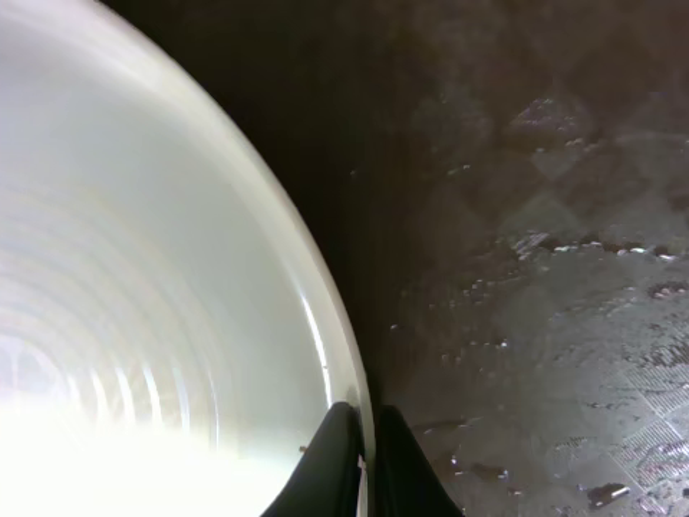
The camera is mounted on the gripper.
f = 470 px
Between the plate at pixel <81, 287> and the spot at pixel <526, 42>, the one closer to the camera is the spot at pixel <526, 42>.
The spot at pixel <520, 461> and the spot at pixel <646, 118> differ in depth, and the closer of them is the spot at pixel <646, 118>.
In this image, the depth of the spot at pixel <549, 410> is roughly 9.5 centimeters.
Of the spot at pixel <58, 292> and the spot at pixel <474, 178>, the shallower in depth is the spot at pixel <474, 178>.
The estimated depth of the spot at pixel <92, 310> from the camera is 11.2 centimeters.
A string stretched from the plate at pixel <81, 287> to the spot at pixel <92, 310> would measure 0.6 centimeters.
